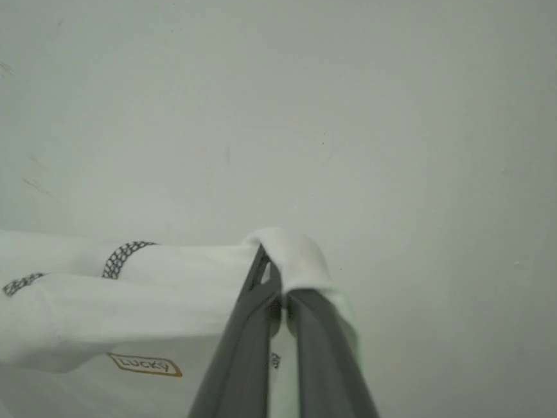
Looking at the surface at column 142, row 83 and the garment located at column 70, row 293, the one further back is the surface at column 142, row 83.
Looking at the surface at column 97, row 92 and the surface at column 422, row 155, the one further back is the surface at column 97, row 92.
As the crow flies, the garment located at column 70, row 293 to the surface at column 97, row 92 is 13.1 cm.
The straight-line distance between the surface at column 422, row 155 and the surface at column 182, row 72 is 14.5 cm.
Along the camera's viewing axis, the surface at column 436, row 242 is 17.8 cm out.
